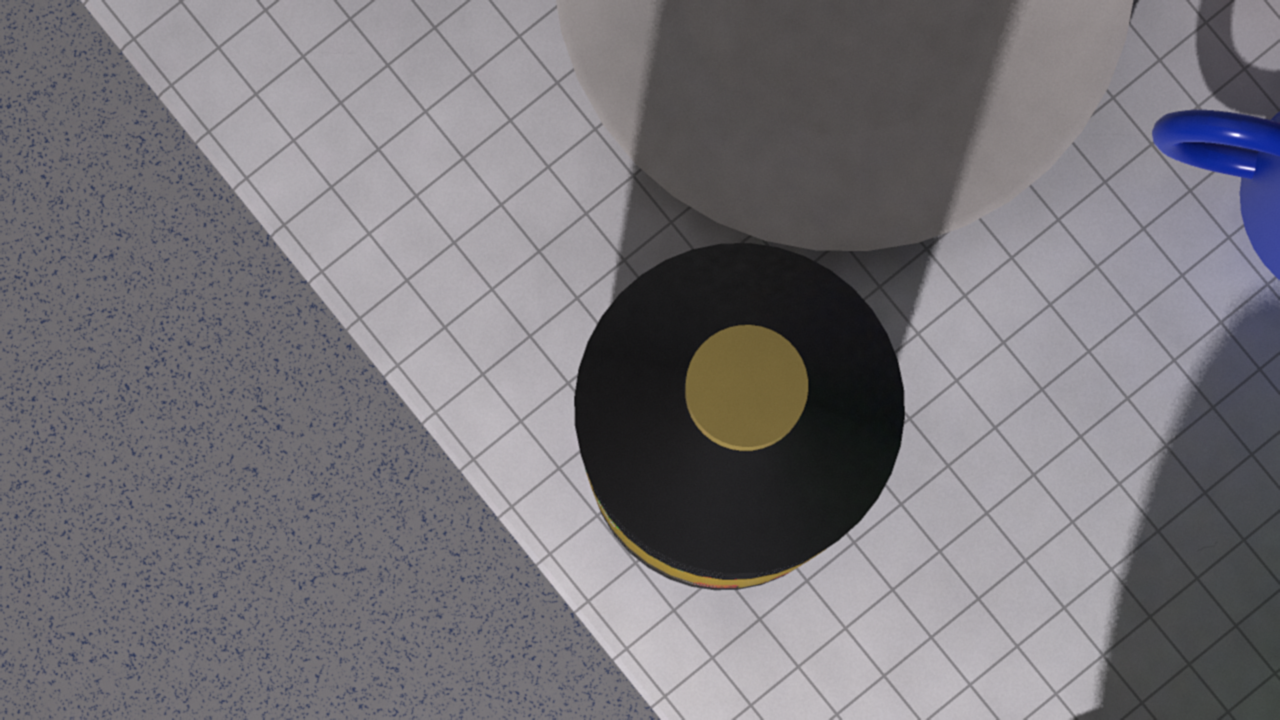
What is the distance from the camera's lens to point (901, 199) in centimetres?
124.3

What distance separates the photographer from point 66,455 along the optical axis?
2172 mm

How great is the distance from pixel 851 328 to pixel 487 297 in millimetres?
273

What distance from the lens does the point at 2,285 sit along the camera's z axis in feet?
7.150

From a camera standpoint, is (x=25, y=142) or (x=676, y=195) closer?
(x=676, y=195)

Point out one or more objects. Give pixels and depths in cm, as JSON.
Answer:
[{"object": "bottle", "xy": [737, 414], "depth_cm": 94.2}]

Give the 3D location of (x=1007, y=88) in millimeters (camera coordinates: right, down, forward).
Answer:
(120, -88, 1252)

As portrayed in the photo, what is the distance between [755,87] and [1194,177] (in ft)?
0.481

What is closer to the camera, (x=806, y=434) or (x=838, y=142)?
(x=806, y=434)

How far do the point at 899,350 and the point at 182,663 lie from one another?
3.232 ft

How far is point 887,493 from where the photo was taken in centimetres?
125.1

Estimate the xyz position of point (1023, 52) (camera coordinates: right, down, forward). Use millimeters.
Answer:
(125, -100, 1253)

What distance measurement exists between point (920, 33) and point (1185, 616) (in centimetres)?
20.9

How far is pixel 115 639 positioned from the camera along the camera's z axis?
2.163 meters

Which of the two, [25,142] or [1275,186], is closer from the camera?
[1275,186]

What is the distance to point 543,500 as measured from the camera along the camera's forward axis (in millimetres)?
1251

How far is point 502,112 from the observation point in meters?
1.261

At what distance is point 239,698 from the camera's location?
2160mm
